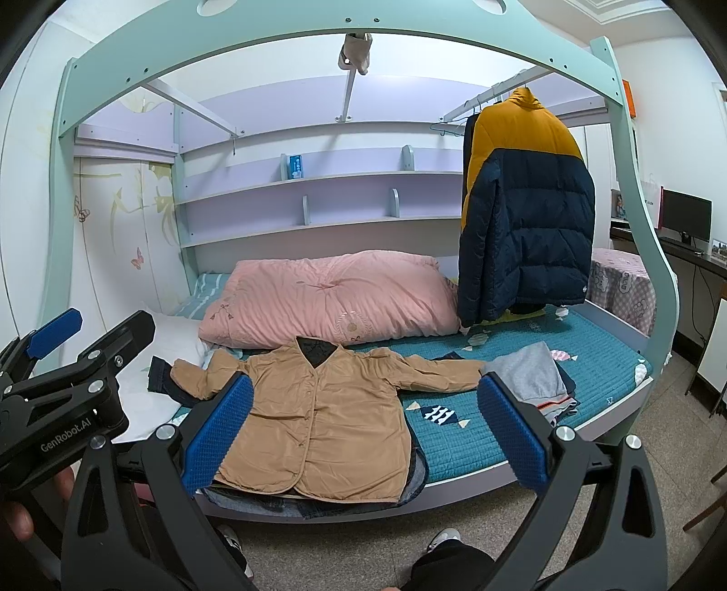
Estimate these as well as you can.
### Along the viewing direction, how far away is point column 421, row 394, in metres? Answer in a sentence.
From where the picture was taken, point column 421, row 394 is about 0.733 metres away.

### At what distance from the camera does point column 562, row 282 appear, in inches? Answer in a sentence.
The z-distance from the camera to point column 562, row 282 is 32.1 inches.

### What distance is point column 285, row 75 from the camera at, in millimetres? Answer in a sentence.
Looking through the camera, point column 285, row 75 is about 1130 millimetres away.

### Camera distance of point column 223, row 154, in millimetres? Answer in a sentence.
Measured from the camera, point column 223, row 154 is 1269 millimetres away.

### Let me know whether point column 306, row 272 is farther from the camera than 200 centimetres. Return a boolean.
False

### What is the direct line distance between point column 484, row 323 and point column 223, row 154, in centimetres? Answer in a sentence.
The distance from point column 484, row 323 to point column 223, row 154 is 156.2 centimetres.

